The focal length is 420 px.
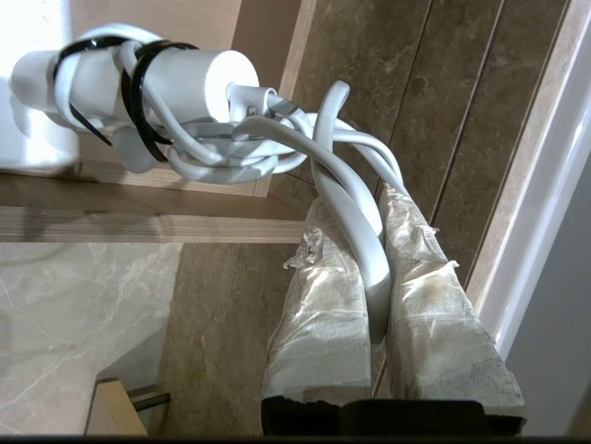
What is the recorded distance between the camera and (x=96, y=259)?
80.0 cm

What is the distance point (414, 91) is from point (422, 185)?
10.7 centimetres

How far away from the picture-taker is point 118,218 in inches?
12.52

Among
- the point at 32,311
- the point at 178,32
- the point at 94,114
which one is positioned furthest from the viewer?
the point at 32,311

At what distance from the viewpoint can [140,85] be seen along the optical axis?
0.725 feet

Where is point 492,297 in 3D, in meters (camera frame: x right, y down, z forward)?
(0.206, 0.079, 0.420)

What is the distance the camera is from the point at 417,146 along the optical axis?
0.455 meters

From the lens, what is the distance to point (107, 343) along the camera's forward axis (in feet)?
2.820

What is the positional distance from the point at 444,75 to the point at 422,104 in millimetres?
37

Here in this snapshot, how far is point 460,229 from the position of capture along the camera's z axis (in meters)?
0.409

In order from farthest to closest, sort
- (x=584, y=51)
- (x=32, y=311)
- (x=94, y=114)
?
(x=32, y=311)
(x=584, y=51)
(x=94, y=114)

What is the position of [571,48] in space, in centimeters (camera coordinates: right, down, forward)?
(25.0, -15.7, 35.9)

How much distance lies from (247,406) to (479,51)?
0.606 meters

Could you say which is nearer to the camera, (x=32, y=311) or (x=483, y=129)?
(x=483, y=129)

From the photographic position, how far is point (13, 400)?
0.791 meters

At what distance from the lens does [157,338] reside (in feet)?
3.030

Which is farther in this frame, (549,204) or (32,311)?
(32,311)

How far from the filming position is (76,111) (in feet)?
0.828

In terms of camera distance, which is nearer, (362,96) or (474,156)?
(474,156)

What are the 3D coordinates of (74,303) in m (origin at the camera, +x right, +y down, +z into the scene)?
(-0.400, 0.148, 0.799)

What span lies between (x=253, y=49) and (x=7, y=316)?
61.1 cm

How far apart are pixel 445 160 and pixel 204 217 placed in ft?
0.813

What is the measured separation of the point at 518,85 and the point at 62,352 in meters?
0.859
